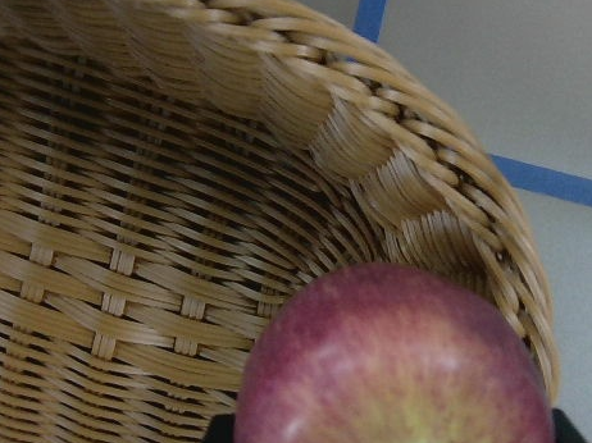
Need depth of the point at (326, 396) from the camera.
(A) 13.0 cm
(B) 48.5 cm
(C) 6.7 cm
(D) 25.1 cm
A
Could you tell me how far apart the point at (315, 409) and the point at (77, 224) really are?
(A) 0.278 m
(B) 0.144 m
B
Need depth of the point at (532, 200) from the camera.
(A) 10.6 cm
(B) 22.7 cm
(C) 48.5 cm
B
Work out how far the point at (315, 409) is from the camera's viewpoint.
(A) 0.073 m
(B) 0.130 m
B
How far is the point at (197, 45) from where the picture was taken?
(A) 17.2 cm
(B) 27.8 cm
A
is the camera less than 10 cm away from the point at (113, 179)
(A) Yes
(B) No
B
